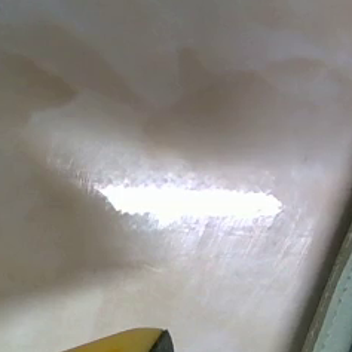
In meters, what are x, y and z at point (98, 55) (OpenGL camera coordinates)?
(-0.011, 0.018, -0.088)

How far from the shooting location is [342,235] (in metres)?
0.123

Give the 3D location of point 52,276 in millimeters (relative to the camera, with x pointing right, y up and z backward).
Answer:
(-20, -17, -105)

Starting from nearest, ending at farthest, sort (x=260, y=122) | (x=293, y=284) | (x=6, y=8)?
(x=6, y=8) < (x=260, y=122) < (x=293, y=284)

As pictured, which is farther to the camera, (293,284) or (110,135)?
(293,284)

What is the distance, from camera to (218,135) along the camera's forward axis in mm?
101

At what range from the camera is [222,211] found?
10.9 centimetres

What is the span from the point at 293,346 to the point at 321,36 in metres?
0.074

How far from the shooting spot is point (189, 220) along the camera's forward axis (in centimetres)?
10.8

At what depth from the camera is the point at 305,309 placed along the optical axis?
130 millimetres

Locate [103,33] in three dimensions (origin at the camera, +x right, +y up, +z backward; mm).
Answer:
(-10, 21, -86)

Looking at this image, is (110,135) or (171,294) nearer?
(110,135)

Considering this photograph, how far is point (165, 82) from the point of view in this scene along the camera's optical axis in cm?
9.3

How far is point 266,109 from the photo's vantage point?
101mm

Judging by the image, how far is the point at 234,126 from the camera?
0.331 ft

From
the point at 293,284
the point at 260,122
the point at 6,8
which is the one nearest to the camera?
the point at 6,8

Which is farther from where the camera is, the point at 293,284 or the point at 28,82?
the point at 293,284

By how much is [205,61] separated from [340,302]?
0.064 m

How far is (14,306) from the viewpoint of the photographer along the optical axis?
105mm

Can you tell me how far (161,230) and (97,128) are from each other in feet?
0.078

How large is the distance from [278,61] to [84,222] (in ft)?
0.138

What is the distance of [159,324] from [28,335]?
0.024 metres
